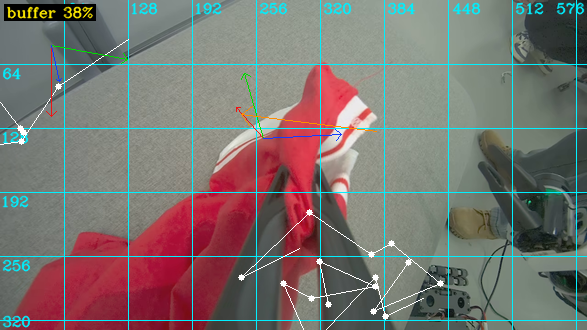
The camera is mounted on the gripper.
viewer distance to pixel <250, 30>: 0.343 m
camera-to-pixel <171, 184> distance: 0.231 m
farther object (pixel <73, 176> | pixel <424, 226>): pixel <424, 226>
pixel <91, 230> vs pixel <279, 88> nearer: pixel <91, 230>
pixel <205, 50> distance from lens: 0.306 m
